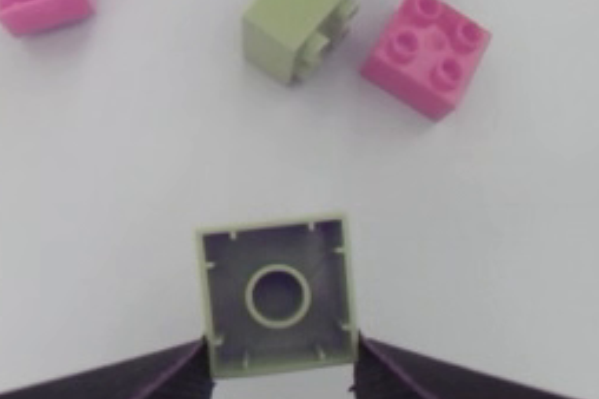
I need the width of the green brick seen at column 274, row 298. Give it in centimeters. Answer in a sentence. The real width of the green brick seen at column 274, row 298 is roughly 2.9 centimeters.
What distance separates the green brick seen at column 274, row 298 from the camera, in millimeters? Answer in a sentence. The estimated depth of the green brick seen at column 274, row 298 from the camera is 107 millimeters.
